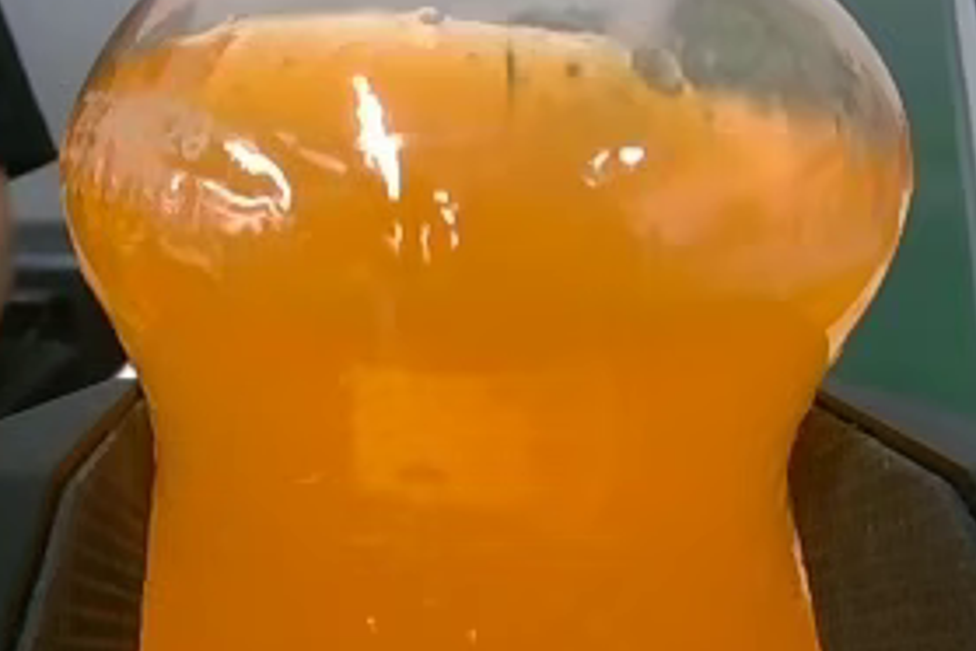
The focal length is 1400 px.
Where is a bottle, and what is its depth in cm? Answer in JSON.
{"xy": [491, 180], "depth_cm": 8.4}
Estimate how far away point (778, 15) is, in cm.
9.4
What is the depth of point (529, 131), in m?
0.084
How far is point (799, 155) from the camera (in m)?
0.090
